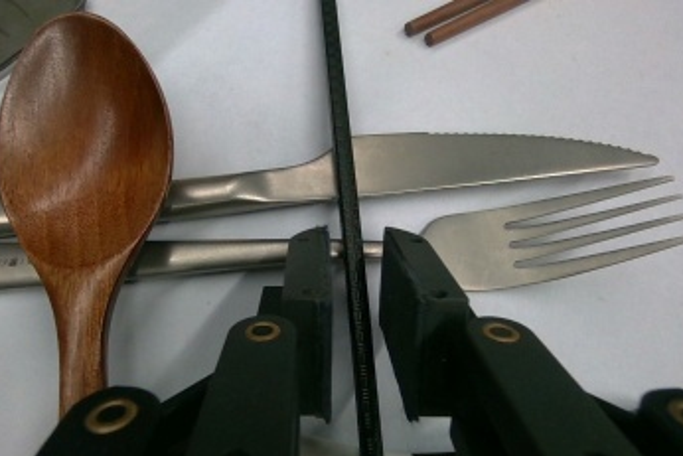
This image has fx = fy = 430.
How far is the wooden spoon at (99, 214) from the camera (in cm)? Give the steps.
True span: about 3.5 cm
Opposite edges: (8, 214), (156, 214)
Apparent span = 156 - 8 = 148 px
Distance = focal length * true span / apparent span = 430 * 3.5 / 148 = 10.2 cm
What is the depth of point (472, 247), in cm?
11.9
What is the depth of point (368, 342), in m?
0.093
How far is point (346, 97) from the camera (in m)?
0.134
